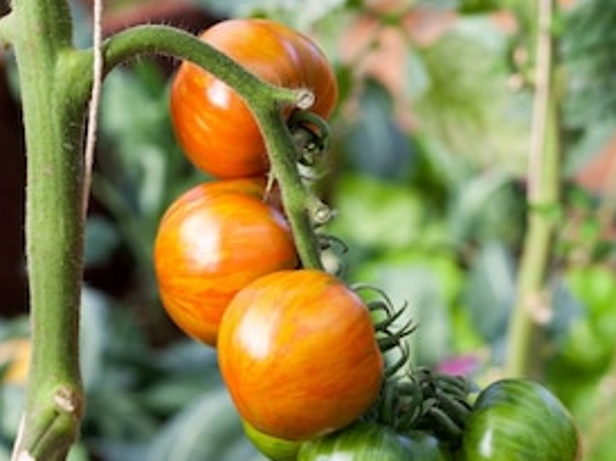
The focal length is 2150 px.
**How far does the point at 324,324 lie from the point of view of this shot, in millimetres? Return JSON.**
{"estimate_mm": 572}

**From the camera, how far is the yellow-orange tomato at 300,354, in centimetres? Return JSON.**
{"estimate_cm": 56.9}

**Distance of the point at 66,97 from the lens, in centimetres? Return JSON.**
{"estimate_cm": 61.1}

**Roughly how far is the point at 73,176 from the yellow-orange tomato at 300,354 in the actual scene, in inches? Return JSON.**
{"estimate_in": 3.5}

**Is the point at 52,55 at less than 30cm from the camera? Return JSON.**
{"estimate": false}

